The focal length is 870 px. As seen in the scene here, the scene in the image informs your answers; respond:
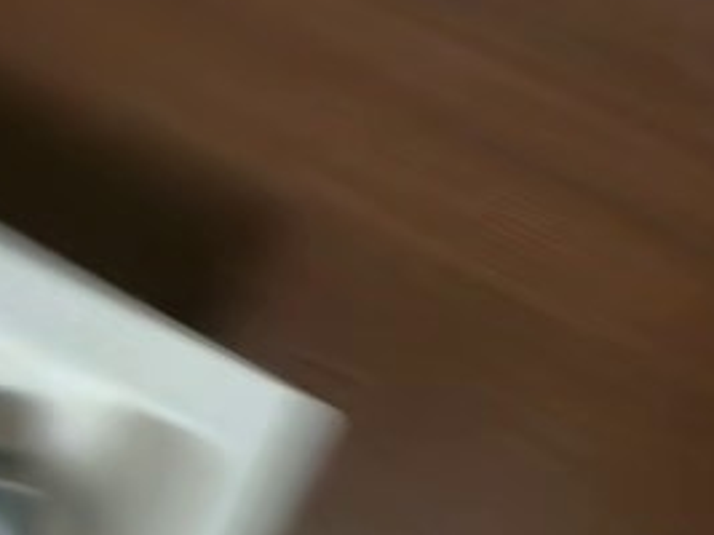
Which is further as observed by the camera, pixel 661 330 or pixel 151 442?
pixel 661 330

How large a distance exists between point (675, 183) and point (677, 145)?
0.040 ft

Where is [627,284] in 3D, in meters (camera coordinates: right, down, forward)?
(0.084, 0.005, 0.278)

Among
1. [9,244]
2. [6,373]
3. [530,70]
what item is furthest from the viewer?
[530,70]

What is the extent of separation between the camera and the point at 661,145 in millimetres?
283

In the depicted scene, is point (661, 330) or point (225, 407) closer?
point (225, 407)

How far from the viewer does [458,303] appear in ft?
0.88

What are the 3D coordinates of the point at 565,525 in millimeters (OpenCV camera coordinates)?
(63, 79, 270)

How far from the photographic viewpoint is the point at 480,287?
0.887ft

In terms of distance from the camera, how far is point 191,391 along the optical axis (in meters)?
0.21

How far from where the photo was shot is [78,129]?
25.4 cm

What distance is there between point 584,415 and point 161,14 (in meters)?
0.18

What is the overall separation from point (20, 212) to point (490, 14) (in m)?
0.16

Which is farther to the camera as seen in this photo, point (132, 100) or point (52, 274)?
point (132, 100)

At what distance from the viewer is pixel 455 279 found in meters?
0.27

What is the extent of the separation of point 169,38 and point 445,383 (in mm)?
134

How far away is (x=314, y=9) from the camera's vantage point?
268mm

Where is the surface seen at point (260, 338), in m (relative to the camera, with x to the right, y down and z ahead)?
(-0.029, 0.021, 0.259)

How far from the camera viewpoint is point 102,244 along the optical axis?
253 millimetres

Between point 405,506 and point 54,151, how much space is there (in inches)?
5.87

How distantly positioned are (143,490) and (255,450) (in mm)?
58

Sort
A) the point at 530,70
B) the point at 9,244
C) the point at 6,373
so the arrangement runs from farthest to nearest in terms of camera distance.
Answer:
the point at 530,70 > the point at 6,373 > the point at 9,244

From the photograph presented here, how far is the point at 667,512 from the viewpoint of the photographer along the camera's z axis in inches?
10.84
